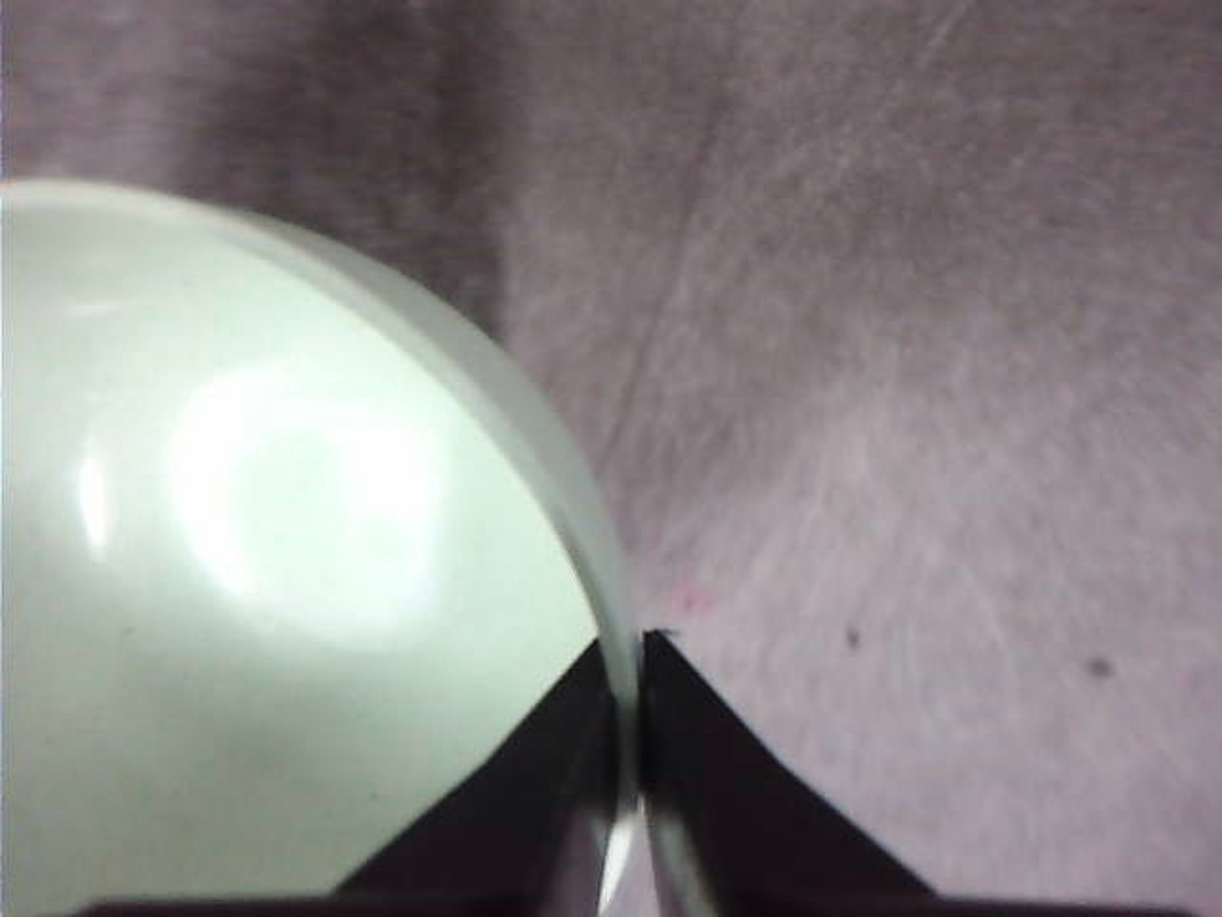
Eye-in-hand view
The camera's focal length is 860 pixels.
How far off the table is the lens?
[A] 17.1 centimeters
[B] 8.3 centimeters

[A] 17.1 centimeters

